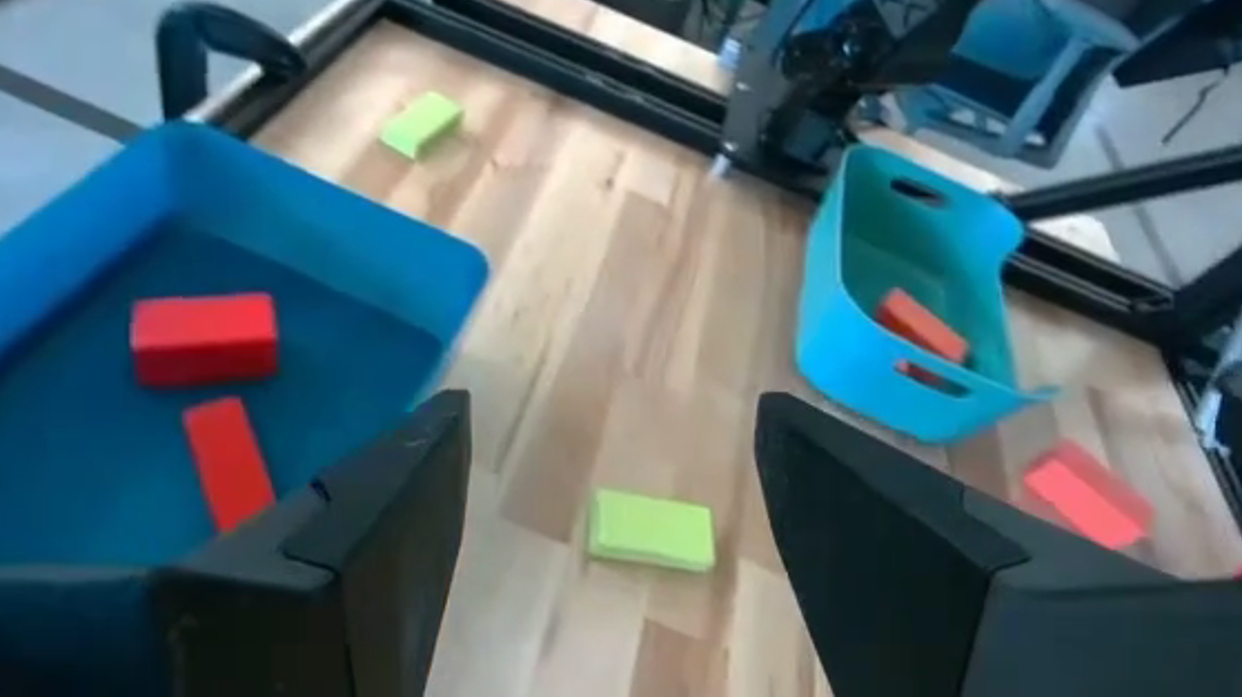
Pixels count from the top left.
The breadth of the red cube at 203,337 is about 41 millimetres.
The real width of the yellow-green block at 653,531 is roughly 30 millimetres.
In real life, the yellow-green block at 653,531 is about 63 millimetres long.
